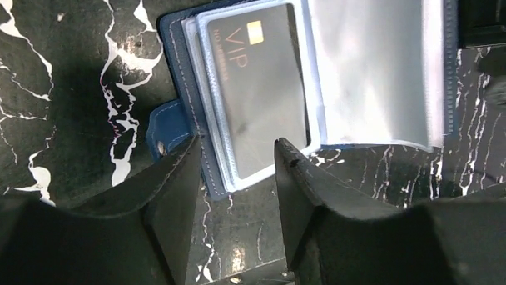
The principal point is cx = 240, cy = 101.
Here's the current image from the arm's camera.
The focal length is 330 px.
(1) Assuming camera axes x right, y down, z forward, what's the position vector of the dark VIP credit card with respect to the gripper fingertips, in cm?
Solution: (0.9, -4.7, 1.7)
